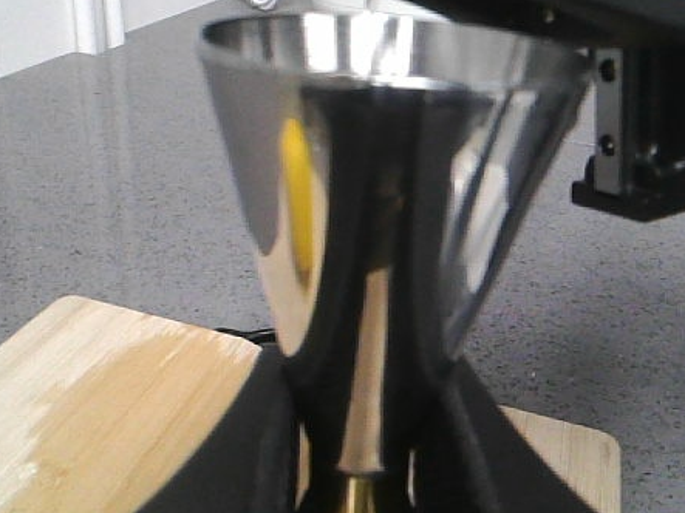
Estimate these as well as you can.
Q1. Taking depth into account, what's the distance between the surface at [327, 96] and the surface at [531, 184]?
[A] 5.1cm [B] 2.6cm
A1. [B] 2.6cm

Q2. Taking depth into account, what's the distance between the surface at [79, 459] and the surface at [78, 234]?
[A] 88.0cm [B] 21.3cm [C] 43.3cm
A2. [B] 21.3cm

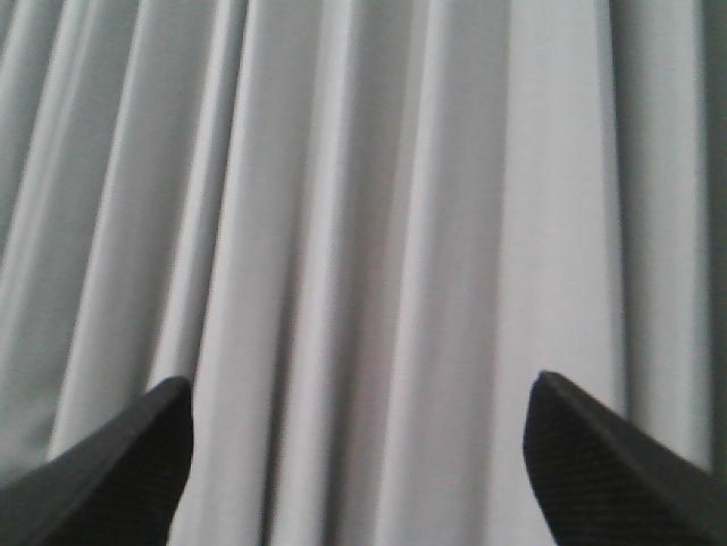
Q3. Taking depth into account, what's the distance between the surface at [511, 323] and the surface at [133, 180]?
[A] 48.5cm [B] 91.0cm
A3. [A] 48.5cm

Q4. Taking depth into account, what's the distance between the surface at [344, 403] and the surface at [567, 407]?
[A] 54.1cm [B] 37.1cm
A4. [A] 54.1cm

